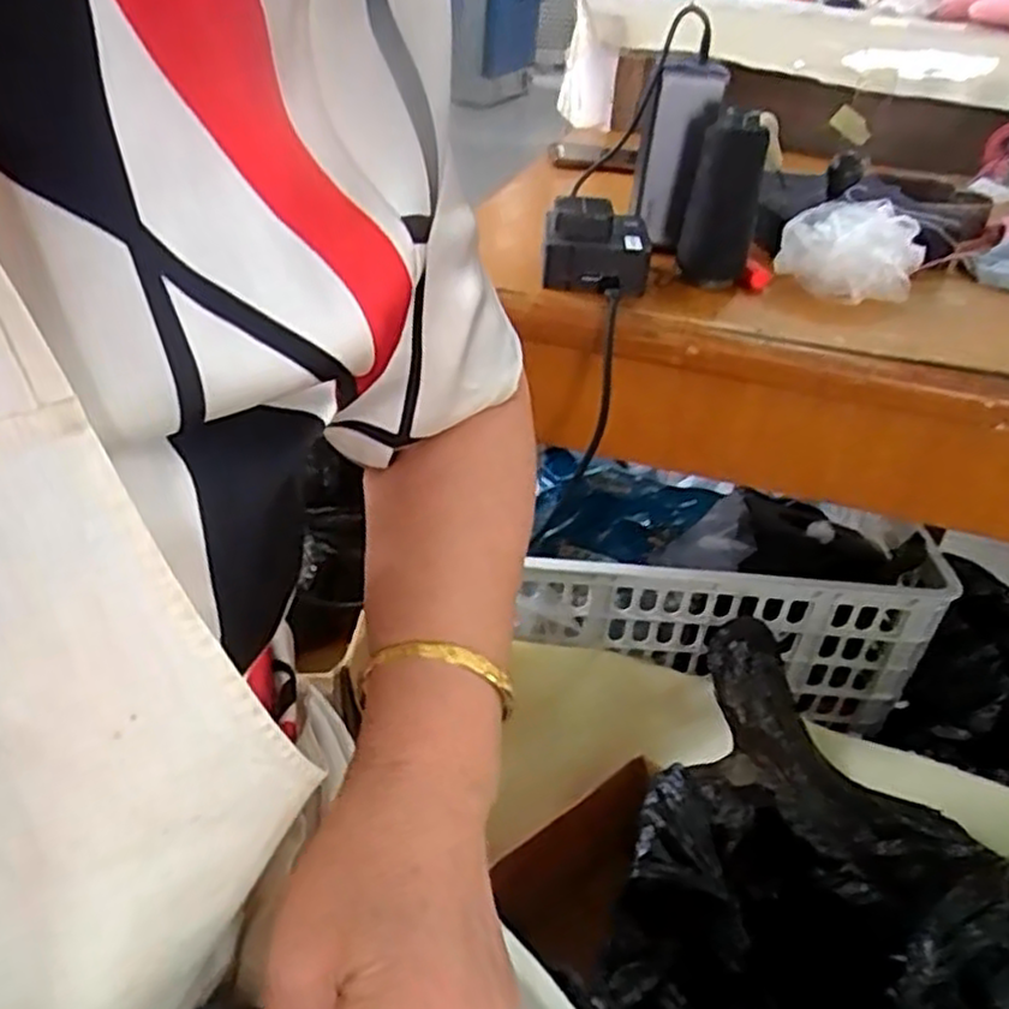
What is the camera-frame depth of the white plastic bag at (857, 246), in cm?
57.7
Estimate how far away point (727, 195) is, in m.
0.534
